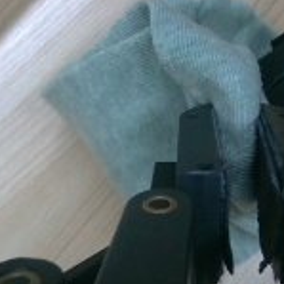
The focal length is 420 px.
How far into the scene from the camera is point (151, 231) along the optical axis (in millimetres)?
67

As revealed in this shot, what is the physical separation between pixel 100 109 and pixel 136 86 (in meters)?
0.011

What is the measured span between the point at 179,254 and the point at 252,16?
0.329 feet

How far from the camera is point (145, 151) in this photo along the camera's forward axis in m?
0.108

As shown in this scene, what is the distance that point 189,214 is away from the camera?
7.0 centimetres

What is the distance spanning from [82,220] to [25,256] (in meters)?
0.022

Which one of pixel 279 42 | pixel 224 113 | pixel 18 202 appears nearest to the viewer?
pixel 224 113

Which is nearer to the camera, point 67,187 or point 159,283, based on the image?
point 159,283

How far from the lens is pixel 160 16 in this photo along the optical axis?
0.087 metres

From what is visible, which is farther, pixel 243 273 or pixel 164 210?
pixel 243 273

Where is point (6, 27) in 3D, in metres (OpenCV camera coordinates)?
(-0.046, -0.040, 0.154)

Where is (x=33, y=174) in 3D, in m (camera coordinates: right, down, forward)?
(-0.037, 0.011, 0.151)

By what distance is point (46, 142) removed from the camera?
152 millimetres

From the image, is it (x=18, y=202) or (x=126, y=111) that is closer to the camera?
(x=126, y=111)

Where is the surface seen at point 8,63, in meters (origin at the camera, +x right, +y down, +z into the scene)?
(-0.046, -0.027, 0.153)

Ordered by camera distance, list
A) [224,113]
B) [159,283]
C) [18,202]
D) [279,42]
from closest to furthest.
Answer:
[159,283] < [224,113] < [279,42] < [18,202]

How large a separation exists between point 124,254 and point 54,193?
0.092 m

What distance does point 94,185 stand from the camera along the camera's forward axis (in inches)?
5.95

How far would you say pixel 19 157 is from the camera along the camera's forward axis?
151mm

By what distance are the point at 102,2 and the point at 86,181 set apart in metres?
0.065

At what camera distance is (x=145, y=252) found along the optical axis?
0.063 m

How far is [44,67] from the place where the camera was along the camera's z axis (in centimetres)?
15.3

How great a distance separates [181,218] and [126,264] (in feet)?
0.043
